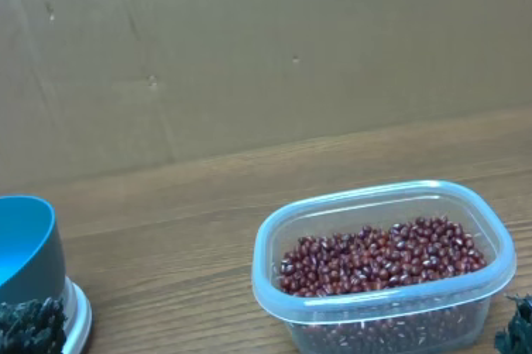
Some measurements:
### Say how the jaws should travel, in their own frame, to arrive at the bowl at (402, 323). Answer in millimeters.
65 to the right / 126 down / 129 forward

